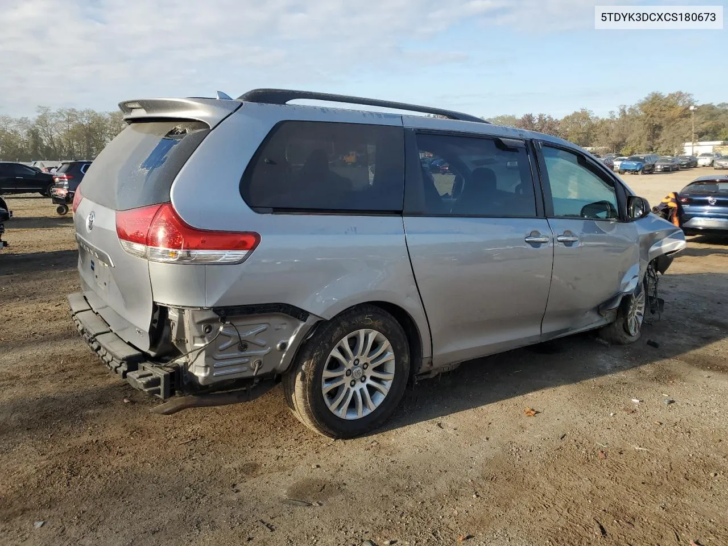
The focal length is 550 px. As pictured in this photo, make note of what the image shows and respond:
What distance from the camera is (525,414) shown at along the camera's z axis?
393 centimetres

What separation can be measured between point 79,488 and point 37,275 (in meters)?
6.09

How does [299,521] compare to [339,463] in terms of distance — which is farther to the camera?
[339,463]

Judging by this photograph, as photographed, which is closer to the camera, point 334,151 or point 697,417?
point 334,151

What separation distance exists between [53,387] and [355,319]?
7.99 ft

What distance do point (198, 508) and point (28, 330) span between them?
3.59 metres

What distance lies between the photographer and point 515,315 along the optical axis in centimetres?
413

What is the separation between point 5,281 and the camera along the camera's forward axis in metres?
7.51

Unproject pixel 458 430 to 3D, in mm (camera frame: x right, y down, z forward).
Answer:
(630, 1046, 3658)

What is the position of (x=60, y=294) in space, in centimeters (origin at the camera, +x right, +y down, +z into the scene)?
(-377, 26, 681)

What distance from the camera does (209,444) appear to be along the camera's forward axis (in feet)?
11.1

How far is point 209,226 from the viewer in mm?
2773

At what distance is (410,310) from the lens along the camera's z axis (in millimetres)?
3480

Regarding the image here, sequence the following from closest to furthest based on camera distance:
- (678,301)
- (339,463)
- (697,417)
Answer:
(339,463)
(697,417)
(678,301)

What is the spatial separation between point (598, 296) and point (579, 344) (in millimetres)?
826

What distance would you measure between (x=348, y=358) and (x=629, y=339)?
11.0ft

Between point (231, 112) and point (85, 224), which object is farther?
point (85, 224)

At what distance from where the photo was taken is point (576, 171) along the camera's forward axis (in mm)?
4801

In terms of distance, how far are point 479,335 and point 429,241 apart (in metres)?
0.90

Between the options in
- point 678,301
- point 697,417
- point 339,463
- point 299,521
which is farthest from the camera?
point 678,301

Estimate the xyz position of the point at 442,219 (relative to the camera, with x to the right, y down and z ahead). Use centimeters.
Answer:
(52, -36, 365)

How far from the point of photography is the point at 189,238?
8.96ft

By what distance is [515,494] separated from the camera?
2971 millimetres
